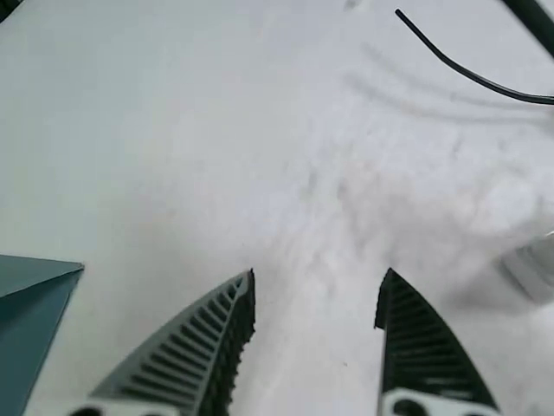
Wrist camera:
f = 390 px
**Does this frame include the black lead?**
Yes.

